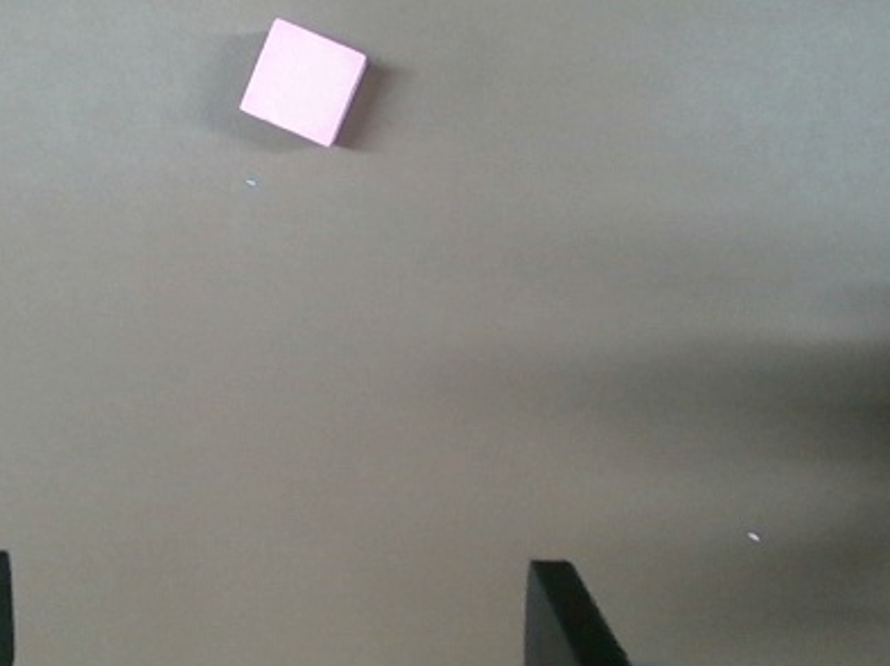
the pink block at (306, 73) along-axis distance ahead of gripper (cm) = 37.9
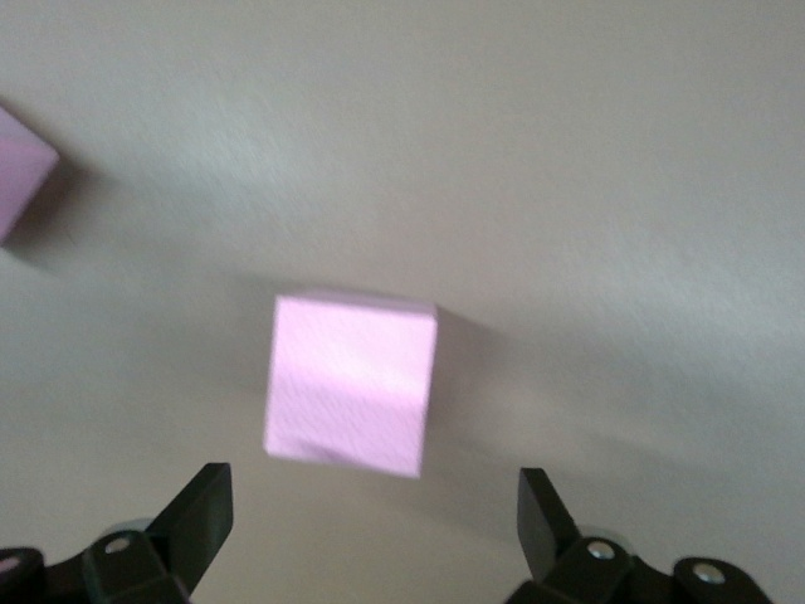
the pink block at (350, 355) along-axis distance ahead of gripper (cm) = 1.8
